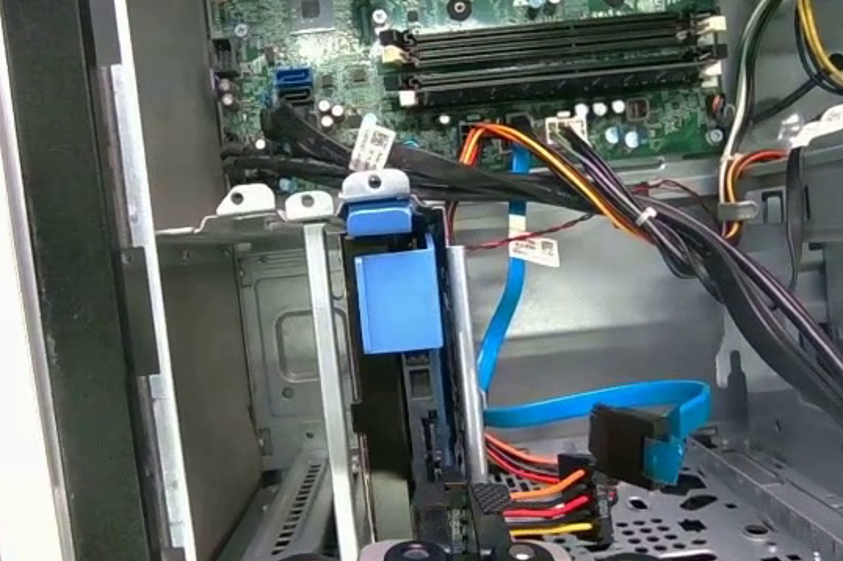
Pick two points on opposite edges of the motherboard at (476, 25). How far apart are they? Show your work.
Real size ≈ 24.1 cm
Edge pixels: (210, 25), (723, 25)
Size in pixels = 723 - 210 = 513 px
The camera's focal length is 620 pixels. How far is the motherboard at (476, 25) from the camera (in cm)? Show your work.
Distance from the camera = focal length × real size / size in pixels = 620 × 24.1 / 513 = 29.1 cm
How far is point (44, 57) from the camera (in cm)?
14.4
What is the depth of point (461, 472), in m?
0.175
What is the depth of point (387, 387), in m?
0.170
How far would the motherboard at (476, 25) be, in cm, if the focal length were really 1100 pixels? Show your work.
Distance from the camera = focal length × real size / size in pixels = 1100 × 24.1 / 513 = 51.7 cm
